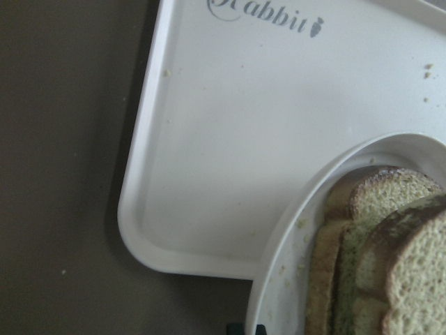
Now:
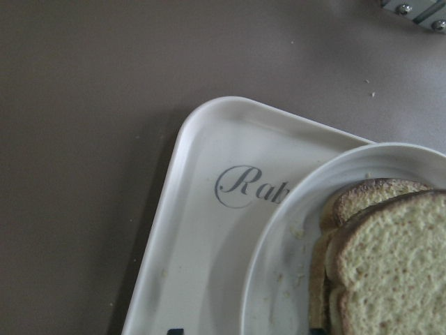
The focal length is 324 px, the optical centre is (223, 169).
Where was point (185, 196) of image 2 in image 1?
[179, 10]
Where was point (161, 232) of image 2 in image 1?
[161, 38]
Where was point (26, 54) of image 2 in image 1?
out of view
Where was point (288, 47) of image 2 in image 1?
out of view
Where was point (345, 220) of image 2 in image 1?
moved
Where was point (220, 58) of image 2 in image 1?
out of view
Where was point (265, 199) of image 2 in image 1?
[251, 17]
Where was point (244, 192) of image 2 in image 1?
[231, 9]
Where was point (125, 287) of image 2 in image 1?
[134, 86]
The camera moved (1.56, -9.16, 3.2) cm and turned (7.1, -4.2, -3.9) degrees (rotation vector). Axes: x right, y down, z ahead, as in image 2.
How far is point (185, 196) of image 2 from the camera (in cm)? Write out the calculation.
Match in image 1: (179, 10)
Lens distortion: small
Corrected for the turn = (179, 10) rotated by (-7.1, 4.2, 3.9) degrees = (214, 56)
Disparity in y = 56 - 196 = -140 px
Pixels from centre = 56 - 169 = -113 px
Depth = (focal length × move down - pixels from centre × move ahead) / disparity = (324 × (-9.16) - (-113) × 3.2) / (-140) = (-2967.84 - (-361.6)) / (-140) = -2606.24 / (-140) = 18.6 cm
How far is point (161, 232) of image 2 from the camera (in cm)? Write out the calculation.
Match in image 1: (161, 38)
Lens distortion: small
Corrected for the turn = (161, 38) rotated by (-7.1, 4.2, 3.9) degrees = (195, 81)
Disparity in y = 81 - 232 = -151 px
Pixels from centre = 81 - 169 = -88 px
Depth = (focal length × move down - pixels from centre × move ahead) / disparity = (324 × (-9.16) - (-88) × 3.2) / (-151) = (-2967.84 - (-281.6)) / (-151) = -2686.24 / (-151) = 17.8 cm
